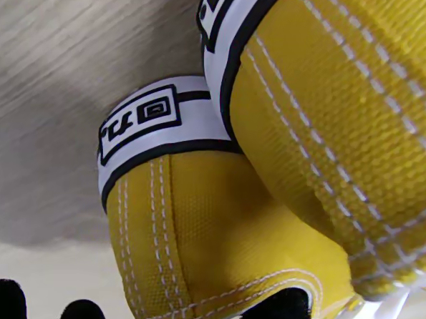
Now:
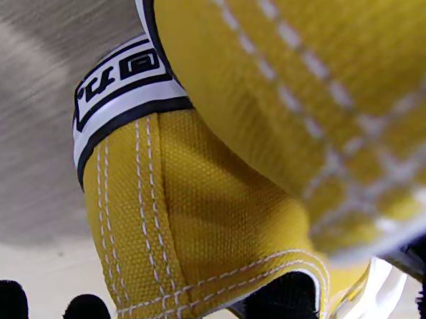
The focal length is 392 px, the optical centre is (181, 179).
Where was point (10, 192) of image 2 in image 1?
[96, 220]
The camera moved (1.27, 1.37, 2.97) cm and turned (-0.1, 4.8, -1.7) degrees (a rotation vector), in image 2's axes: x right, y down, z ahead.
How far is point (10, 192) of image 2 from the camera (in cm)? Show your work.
Match in image 1: (96, 220)
Lens distortion: small
Without the rotation = (96, 220) rotated by (0.1, -4.8, 1.7) degrees = (60, 217)
Disparity in x = 60 - 10 = 50 px
Pixels from centre = 60 - 181 = -121 px
Depth = (focal length · move right - pixels from centre · move ahead) / disparity = (392 · 1.27 - (-121) · 2.97) / 50 = (497.84 - (-359.37)) / 50 = 857.21 / 50 = 17.1 cm
